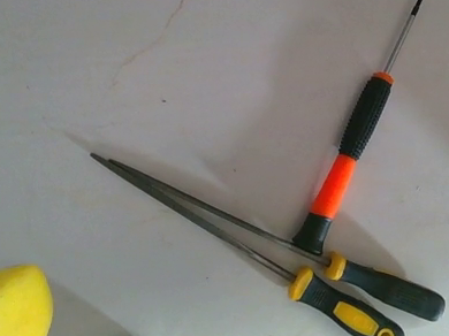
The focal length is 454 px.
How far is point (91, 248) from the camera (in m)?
0.207
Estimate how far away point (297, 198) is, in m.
0.224
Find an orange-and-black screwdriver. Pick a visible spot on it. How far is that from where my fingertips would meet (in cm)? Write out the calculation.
Where the fingertips would meet: at (276, 288), depth ≈ 9.4 cm
Orange-and-black screwdriver: at (353, 146), depth ≈ 21.9 cm
Ahead = object depth − fingertip depth = 21.9 − 9.4 = 12.5 cm
Right of the fingertips ≈ 3.9 cm
Down from the fingertips ≈ -2.2 cm
Total distance = √(ahead² + right² + down²) = √(12.5² + 3.9² + (-2.2)²) = 13.3 cm
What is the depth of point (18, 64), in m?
0.207
